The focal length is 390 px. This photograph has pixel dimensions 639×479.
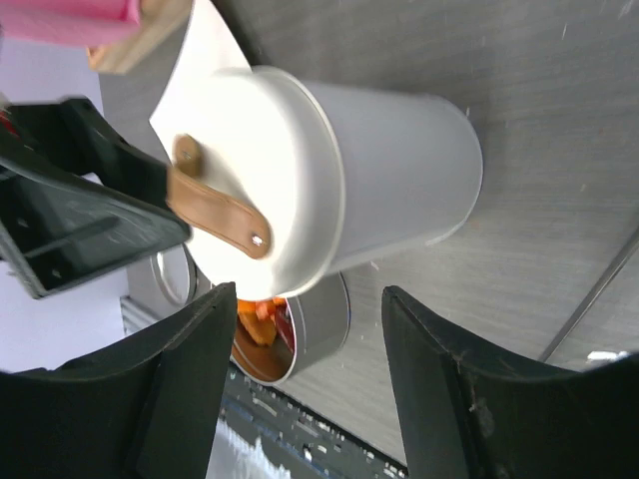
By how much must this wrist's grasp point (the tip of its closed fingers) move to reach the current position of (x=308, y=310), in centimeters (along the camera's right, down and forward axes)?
(-0.3, 3.7, 17.5)

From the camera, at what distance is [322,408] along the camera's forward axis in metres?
0.411

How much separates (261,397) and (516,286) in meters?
0.362

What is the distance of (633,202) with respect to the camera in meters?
0.196

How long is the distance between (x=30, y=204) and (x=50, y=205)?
10 mm

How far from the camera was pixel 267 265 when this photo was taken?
0.165 m

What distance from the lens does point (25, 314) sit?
747mm

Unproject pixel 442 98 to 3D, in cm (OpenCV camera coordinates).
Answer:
(8.5, -9.7, 25.9)

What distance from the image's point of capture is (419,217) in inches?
8.09

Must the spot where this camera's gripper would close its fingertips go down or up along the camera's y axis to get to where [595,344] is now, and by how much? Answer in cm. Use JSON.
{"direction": "down", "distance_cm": 3.9}

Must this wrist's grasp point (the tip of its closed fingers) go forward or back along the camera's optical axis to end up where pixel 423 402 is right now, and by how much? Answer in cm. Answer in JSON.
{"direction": "back", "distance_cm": 5.7}

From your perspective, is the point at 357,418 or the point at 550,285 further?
the point at 357,418

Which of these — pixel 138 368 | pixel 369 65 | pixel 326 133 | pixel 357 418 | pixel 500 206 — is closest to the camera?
pixel 138 368

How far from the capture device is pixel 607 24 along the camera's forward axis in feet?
0.630

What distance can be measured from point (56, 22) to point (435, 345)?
0.485 metres

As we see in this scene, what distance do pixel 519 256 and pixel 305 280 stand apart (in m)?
0.147

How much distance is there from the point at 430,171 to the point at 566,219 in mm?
89

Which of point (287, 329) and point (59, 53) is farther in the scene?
point (59, 53)

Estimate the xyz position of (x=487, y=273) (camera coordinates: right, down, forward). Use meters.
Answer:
(0.115, 0.020, 0.258)

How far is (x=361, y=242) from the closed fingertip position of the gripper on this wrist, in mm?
44

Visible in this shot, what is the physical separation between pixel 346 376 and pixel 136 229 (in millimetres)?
252

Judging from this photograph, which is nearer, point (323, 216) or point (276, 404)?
point (323, 216)

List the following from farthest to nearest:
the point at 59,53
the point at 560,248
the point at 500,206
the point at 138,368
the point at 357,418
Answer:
the point at 59,53 > the point at 357,418 > the point at 500,206 > the point at 560,248 > the point at 138,368

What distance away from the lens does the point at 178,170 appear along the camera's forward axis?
172 mm

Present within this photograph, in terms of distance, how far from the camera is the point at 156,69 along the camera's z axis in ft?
1.804

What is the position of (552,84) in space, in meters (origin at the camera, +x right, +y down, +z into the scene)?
(0.131, -0.088, 0.213)

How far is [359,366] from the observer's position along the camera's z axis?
360mm
